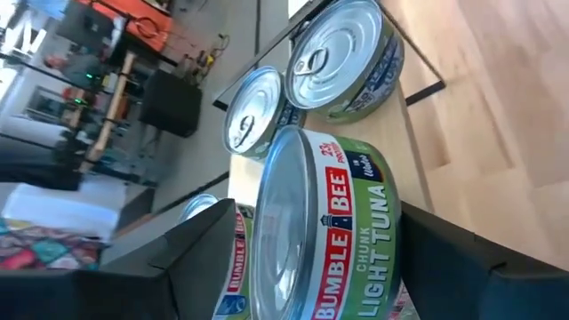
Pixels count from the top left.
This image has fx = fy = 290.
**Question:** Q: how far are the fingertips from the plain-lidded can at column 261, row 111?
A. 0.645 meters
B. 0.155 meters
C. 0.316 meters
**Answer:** B

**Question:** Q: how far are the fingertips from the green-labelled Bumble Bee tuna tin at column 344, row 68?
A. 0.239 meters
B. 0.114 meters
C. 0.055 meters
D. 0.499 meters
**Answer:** B

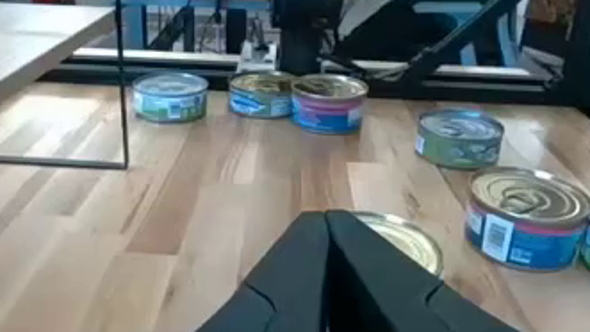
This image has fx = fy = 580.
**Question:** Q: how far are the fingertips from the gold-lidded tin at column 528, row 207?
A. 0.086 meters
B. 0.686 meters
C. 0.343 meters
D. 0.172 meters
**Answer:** C

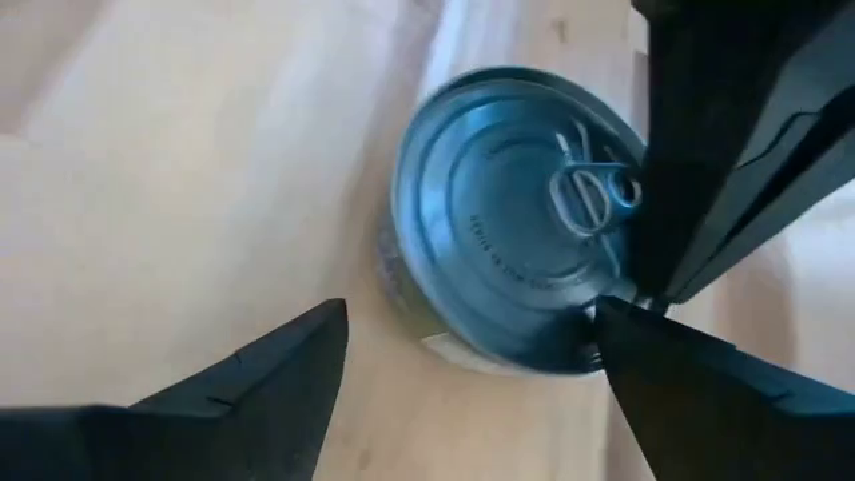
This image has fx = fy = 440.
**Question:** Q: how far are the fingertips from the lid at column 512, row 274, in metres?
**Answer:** 0.013 meters.

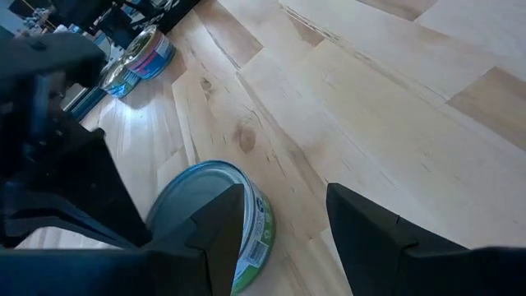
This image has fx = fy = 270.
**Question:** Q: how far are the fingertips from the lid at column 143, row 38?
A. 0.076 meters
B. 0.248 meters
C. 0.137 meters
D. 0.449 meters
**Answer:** D

